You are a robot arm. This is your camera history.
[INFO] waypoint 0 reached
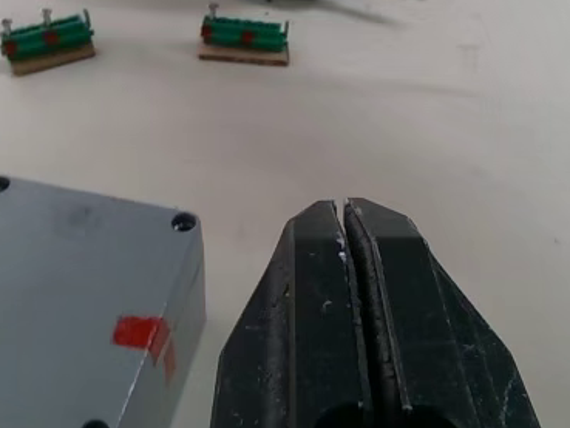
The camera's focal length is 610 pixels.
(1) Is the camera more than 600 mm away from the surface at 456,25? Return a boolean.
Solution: False
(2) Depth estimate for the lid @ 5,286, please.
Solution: Around 167 mm.
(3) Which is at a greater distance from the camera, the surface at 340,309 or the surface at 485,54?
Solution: The surface at 485,54.
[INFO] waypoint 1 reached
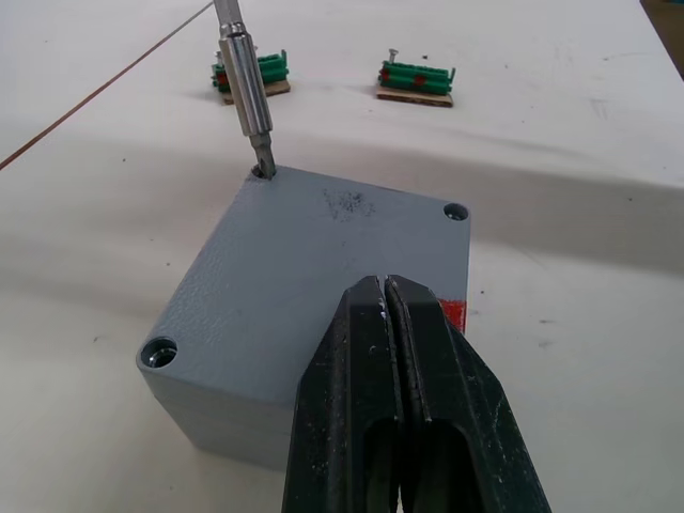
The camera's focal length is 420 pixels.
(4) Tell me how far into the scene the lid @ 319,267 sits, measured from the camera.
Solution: Around 113 mm.
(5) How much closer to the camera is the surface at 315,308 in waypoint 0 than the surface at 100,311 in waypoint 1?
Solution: 91 mm.
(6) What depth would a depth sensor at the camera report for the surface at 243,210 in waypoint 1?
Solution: Around 123 mm.
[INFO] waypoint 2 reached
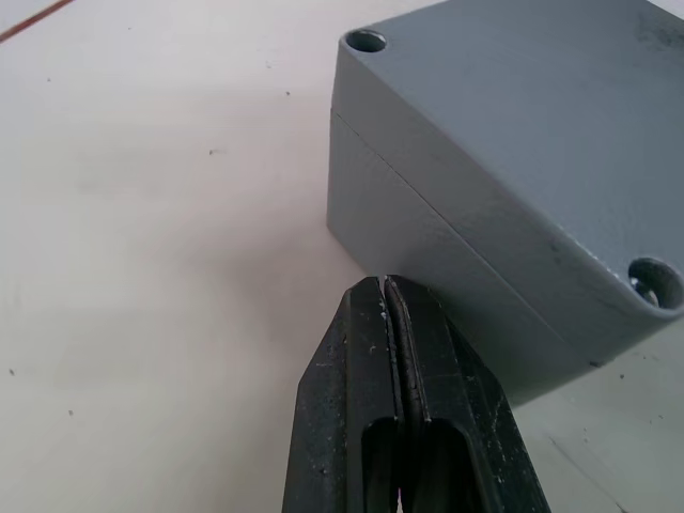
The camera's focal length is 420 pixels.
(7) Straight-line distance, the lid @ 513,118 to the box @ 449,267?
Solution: Around 28 mm.
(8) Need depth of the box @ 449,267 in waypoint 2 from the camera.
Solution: Around 77 mm.
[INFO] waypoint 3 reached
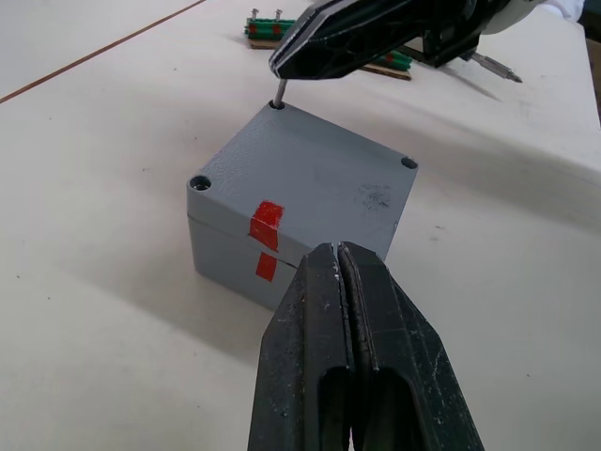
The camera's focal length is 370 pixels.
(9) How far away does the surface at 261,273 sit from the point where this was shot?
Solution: Around 149 mm.
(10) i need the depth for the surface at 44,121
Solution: Around 210 mm.
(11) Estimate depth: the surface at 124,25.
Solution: Around 289 mm.
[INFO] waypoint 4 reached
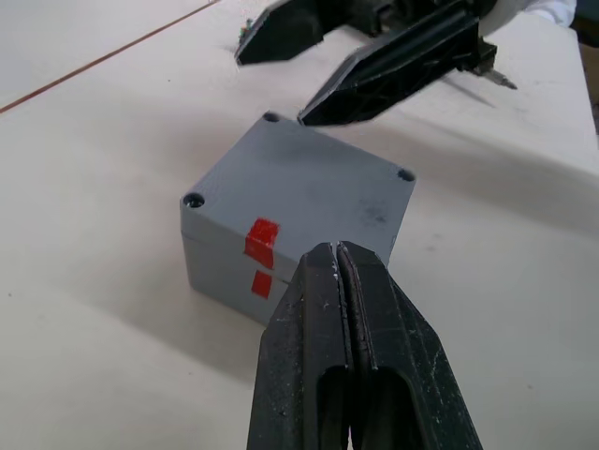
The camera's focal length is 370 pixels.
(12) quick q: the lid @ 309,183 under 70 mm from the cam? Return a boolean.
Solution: False
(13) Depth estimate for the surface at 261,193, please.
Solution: Around 140 mm.
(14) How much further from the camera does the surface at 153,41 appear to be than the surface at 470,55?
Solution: Around 147 mm.
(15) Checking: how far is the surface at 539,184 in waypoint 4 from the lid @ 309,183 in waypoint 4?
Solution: Around 223 mm.
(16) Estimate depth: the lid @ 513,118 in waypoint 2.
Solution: Around 69 mm.
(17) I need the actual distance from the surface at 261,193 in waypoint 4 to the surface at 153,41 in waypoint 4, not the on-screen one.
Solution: Around 229 mm.
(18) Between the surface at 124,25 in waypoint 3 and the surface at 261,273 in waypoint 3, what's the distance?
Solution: Around 256 mm.
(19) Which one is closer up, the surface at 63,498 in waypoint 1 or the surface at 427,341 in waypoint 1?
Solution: The surface at 427,341 in waypoint 1.
